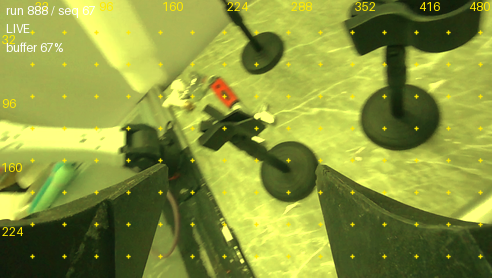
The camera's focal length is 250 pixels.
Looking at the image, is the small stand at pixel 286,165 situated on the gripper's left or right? right
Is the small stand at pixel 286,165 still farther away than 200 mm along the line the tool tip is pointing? no
